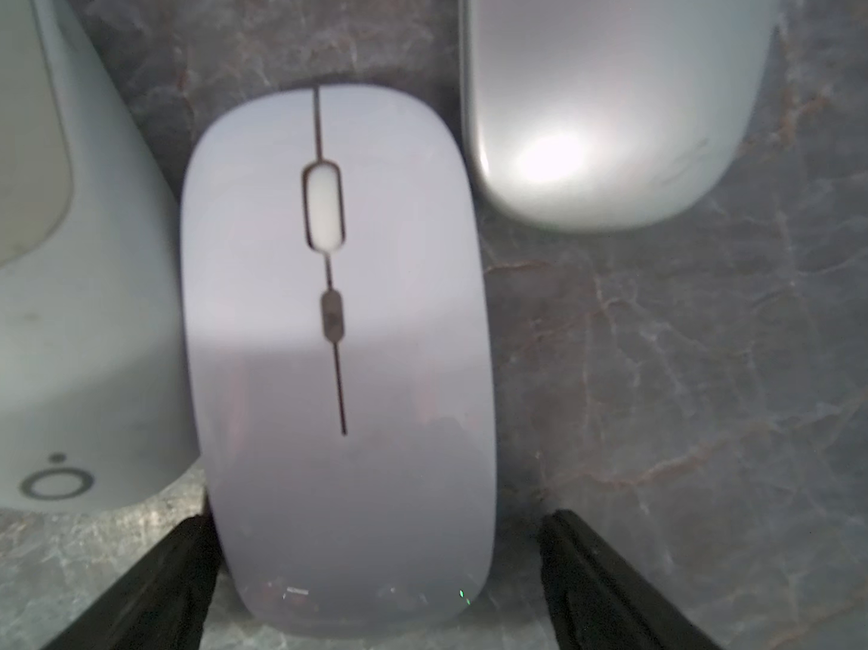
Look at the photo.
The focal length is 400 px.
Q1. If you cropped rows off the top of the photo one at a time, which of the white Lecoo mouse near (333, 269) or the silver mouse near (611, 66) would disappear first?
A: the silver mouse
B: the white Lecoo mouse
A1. A: the silver mouse

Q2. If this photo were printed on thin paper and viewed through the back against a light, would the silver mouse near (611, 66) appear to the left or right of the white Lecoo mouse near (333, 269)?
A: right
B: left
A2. B: left

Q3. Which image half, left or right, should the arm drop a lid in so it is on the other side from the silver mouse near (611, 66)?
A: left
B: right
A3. A: left

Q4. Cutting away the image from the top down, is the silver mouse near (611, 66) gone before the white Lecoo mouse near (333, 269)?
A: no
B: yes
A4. B: yes

